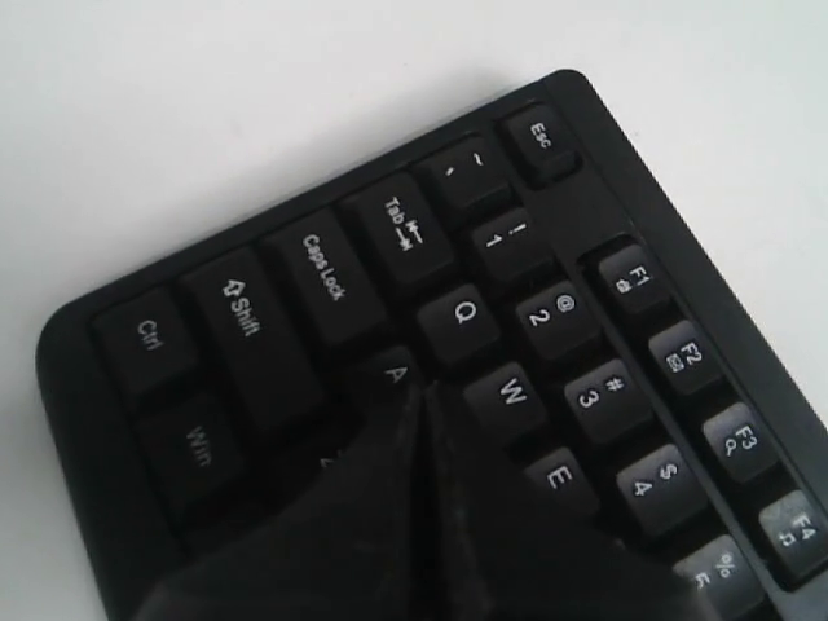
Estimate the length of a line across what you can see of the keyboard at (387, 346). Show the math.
Real span ~ 15.2 cm
Opposite edges: (39, 346), (767, 346)
Span in pixels = 767 - 39 = 728 px
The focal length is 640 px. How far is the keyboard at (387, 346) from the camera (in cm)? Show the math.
Depth = focal length * real span / span in pixels = 640 * 15.2 / 728 = 13.4 cm
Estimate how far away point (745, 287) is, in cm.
16.0
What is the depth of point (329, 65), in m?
0.169
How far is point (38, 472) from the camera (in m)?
0.138
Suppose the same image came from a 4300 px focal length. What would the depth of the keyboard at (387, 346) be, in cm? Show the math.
Depth = focal length * real span / span in pixels = 4300 * 15.2 / 728 = 89.8 cm
